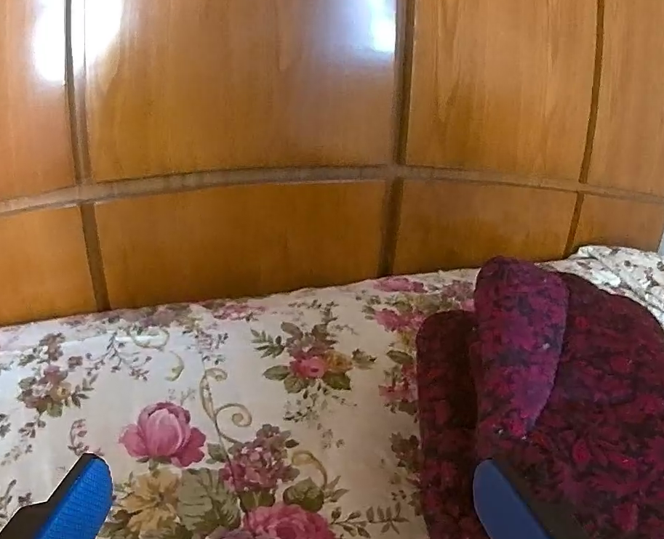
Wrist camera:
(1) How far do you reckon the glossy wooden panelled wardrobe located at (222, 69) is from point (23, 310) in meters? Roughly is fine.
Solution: 0.40
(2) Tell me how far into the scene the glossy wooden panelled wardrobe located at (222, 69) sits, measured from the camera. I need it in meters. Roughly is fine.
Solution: 0.47
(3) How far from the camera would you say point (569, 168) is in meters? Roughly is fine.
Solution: 0.71
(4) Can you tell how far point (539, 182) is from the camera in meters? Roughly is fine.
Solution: 0.70
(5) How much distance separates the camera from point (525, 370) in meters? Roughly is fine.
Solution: 0.22
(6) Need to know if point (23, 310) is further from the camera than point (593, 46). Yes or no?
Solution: no
